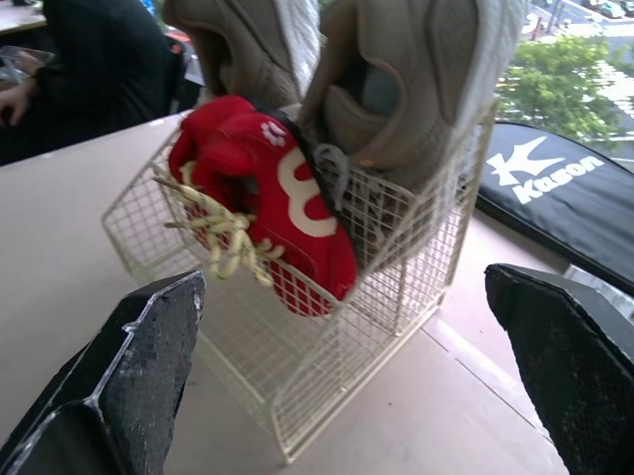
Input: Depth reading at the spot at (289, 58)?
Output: 321 millimeters
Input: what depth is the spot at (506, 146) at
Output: 538 millimeters
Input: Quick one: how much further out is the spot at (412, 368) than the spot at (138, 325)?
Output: 285 millimeters
